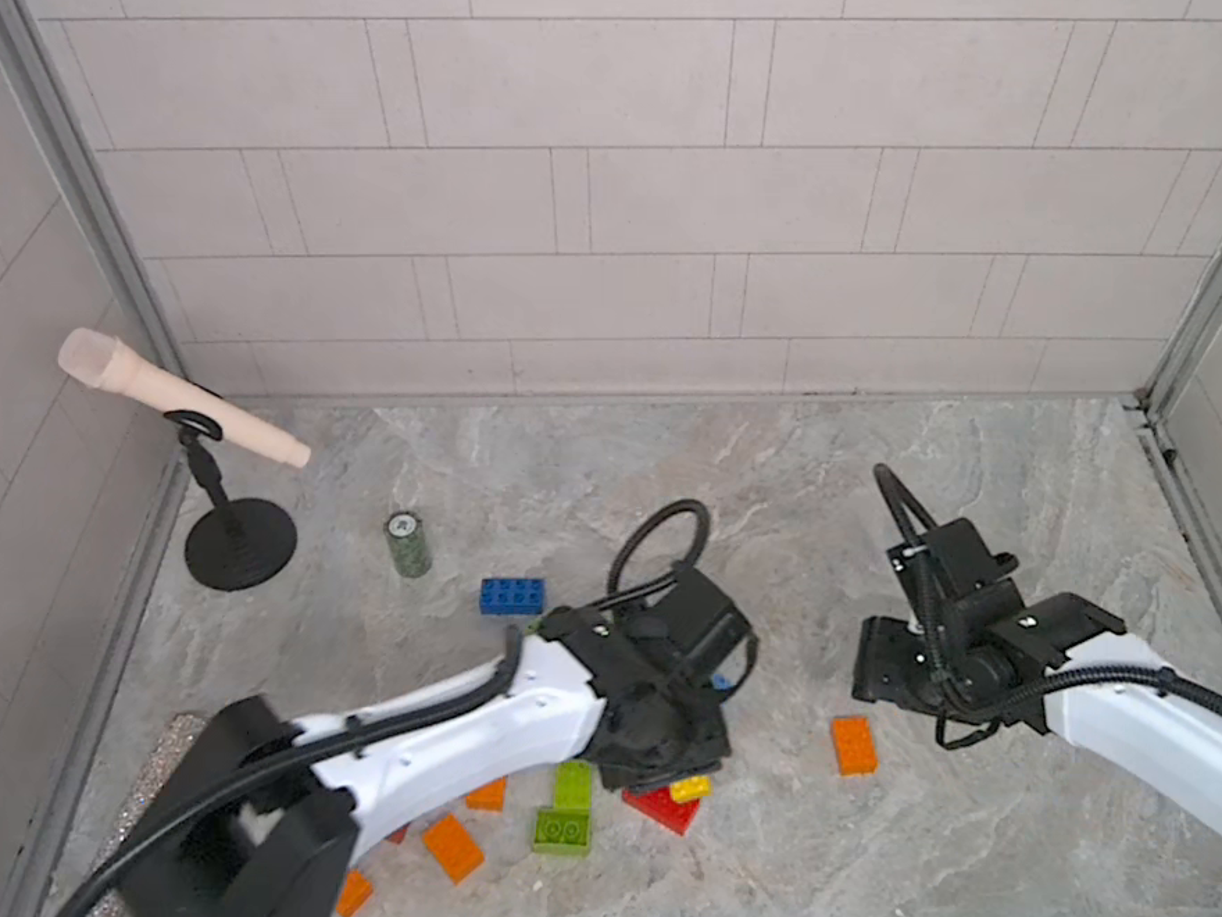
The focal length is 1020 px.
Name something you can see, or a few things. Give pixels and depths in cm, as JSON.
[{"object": "lime lego brick upside down", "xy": [558, 828], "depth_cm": 86.6}, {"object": "black microphone stand", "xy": [242, 542], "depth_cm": 105.9}, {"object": "orange lego brick", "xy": [456, 851], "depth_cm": 86.2}, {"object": "green battery cell", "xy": [407, 543], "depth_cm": 101.4}, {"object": "beige microphone", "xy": [95, 353], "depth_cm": 84.5}]
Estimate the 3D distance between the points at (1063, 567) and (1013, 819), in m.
0.290
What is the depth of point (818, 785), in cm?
91.2
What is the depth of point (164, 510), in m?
1.153
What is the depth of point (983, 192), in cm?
104.4
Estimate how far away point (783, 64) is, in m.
0.941
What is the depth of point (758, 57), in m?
0.939
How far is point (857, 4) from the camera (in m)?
0.900
